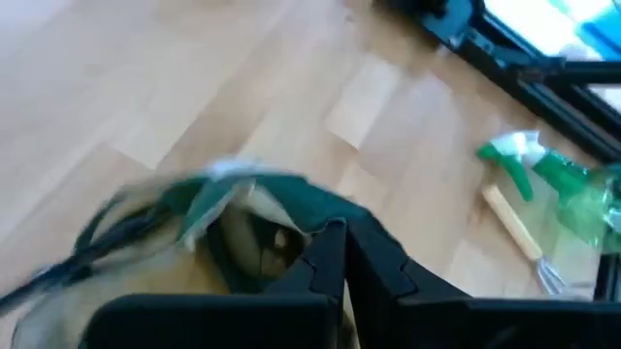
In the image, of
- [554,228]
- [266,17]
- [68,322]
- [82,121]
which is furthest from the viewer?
[554,228]

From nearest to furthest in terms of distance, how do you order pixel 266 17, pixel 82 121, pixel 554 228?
pixel 82 121 → pixel 266 17 → pixel 554 228

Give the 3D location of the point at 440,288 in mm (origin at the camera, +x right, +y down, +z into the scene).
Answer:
(25, 22, 61)

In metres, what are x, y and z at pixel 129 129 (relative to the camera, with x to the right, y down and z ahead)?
(-0.153, -0.040, 0.260)

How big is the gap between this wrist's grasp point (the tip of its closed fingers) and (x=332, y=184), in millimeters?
192

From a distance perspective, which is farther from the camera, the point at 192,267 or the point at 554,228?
the point at 554,228

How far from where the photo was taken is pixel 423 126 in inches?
13.75

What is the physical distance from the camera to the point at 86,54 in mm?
264

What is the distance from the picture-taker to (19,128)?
0.24 meters

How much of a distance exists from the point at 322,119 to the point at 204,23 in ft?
0.48

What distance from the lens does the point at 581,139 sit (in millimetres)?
405

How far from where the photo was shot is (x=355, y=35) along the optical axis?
0.35m

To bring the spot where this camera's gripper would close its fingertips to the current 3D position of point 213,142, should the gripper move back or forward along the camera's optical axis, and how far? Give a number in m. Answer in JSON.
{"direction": "forward", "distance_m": 0.168}

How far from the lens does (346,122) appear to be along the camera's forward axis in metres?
0.32

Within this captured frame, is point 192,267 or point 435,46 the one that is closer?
point 192,267

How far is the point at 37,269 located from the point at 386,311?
0.872ft

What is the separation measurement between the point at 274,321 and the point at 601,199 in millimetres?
432

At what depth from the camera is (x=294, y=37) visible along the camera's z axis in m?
0.33

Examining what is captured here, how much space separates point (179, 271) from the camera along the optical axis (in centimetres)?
23.9

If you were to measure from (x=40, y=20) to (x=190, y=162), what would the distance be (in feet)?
0.56

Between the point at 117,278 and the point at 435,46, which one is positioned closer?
the point at 117,278

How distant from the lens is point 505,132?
384 millimetres

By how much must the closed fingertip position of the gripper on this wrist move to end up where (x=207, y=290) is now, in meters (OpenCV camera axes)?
(-0.092, 0.068, 0.132)

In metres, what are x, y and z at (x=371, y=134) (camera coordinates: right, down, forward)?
(0.060, -0.045, 0.327)

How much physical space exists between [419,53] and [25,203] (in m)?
0.40

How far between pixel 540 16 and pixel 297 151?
44.3 centimetres

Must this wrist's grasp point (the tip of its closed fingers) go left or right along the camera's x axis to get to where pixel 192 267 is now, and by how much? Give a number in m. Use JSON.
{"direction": "left", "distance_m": 0.104}
